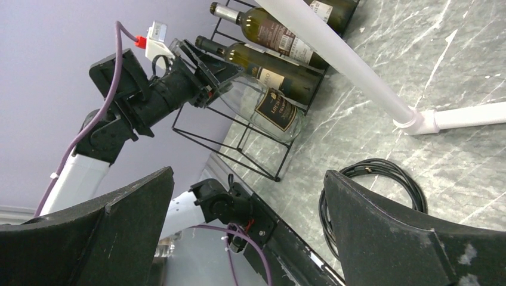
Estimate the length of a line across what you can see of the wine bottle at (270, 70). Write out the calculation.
True span ≈ 29.1 cm
Opposite edges: (197, 37), (314, 90)
Span in pixels = sqrt((314 - 197)^2 + (90 - 37)^2) = 128 px
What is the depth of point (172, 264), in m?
0.85
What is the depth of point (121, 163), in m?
0.73
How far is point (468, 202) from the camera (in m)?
0.32
